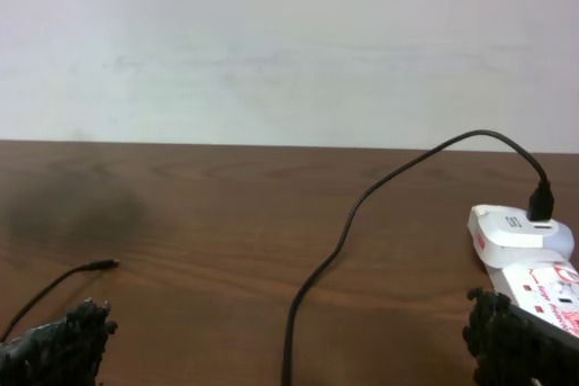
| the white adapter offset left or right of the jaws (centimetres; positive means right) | +19.6 |
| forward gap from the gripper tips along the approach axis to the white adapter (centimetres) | 18.0 |
